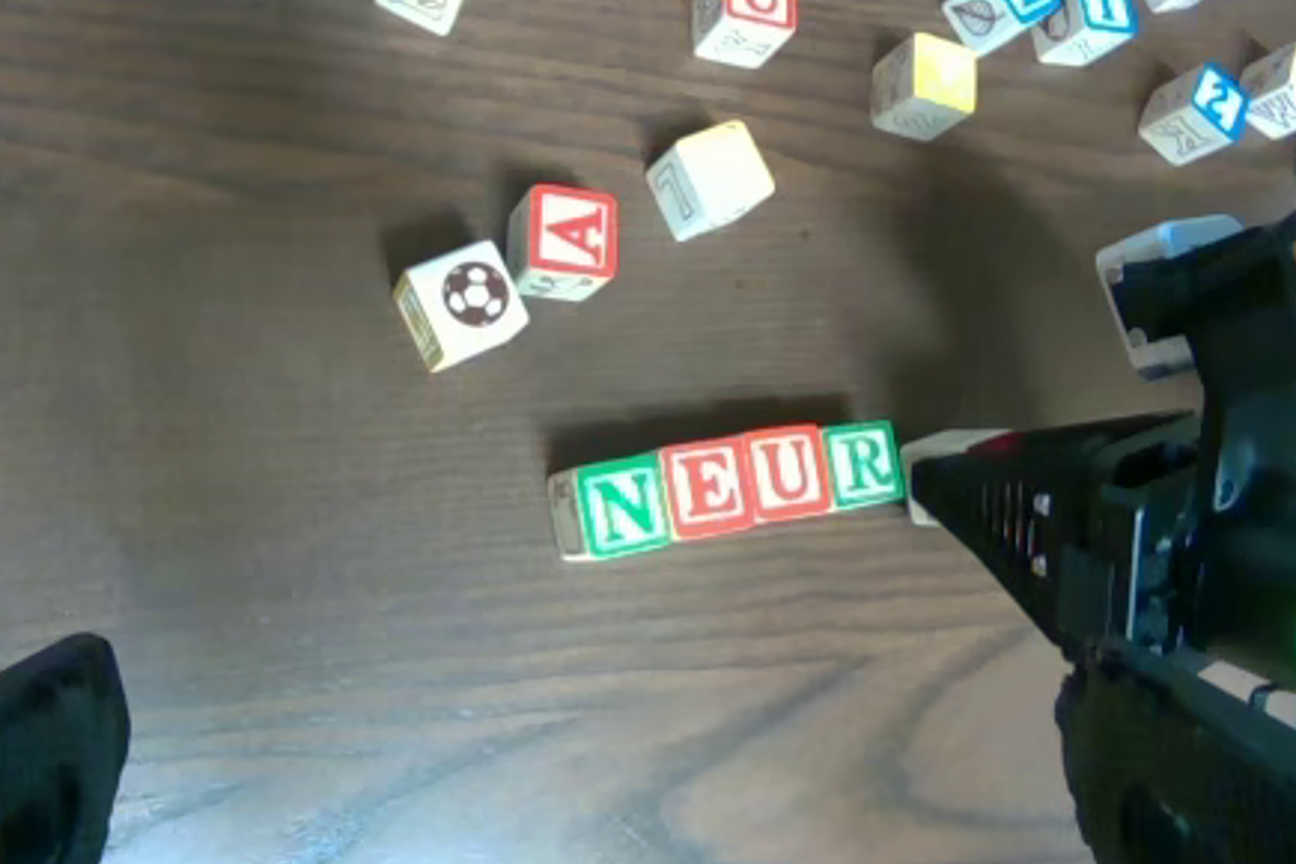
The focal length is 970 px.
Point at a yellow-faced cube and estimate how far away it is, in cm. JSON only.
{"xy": [925, 75], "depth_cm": 38.5}
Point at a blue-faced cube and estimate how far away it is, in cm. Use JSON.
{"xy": [1005, 1], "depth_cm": 41.2}
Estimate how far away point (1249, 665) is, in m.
0.259
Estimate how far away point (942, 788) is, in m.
0.353
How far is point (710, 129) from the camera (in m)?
0.382
